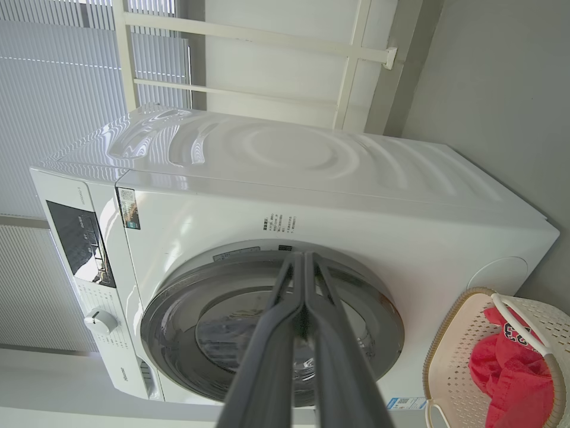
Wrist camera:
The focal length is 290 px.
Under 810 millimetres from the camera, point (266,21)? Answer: no
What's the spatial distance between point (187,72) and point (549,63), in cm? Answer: approximately 108.9 centimetres
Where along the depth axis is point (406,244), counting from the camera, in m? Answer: approximately 0.420 metres
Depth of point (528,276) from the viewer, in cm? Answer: approximately 45.1 centimetres
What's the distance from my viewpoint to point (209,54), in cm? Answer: approximately 107.7 centimetres
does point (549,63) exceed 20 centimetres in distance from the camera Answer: yes
